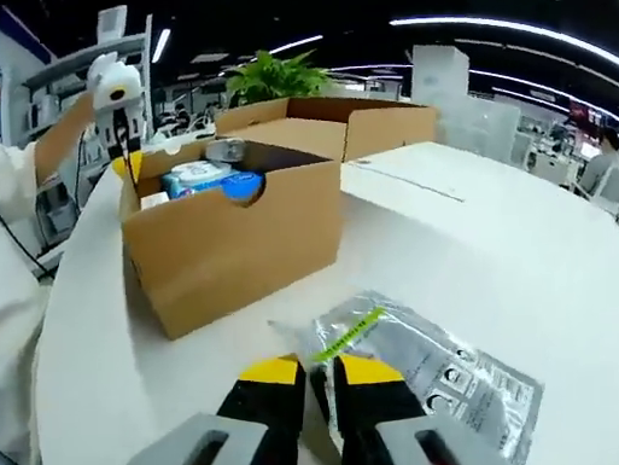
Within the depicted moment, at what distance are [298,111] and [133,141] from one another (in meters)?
0.286

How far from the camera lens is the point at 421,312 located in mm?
170

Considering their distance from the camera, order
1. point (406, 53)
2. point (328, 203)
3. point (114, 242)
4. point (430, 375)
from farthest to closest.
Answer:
1. point (406, 53)
2. point (114, 242)
3. point (328, 203)
4. point (430, 375)

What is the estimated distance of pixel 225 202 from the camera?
13.9 centimetres

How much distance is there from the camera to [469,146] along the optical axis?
851 mm

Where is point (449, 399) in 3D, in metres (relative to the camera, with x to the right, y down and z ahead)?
(0.077, 0.091, 0.101)

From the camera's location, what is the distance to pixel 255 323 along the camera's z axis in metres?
0.168

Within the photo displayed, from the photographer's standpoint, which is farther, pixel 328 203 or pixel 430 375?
pixel 328 203

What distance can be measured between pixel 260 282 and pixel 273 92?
0.746 metres

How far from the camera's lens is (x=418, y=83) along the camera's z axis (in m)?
4.249

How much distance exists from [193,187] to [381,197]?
0.258m

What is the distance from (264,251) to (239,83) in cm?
84.5

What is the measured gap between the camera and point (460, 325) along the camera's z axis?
153 millimetres

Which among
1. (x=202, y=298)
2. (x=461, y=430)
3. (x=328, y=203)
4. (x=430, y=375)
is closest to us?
(x=461, y=430)

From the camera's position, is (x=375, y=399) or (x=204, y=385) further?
(x=204, y=385)

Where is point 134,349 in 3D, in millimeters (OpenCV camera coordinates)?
(-128, 84, 138)

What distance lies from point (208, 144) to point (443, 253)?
345mm

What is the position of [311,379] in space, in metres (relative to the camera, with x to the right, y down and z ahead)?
(0.001, 0.083, 0.126)

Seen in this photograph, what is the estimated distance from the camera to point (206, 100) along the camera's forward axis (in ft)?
15.681

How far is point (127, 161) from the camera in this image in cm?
28.2

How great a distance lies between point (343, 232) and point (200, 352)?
7.40 inches

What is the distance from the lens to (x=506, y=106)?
2.267 feet

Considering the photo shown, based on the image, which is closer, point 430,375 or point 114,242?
point 430,375
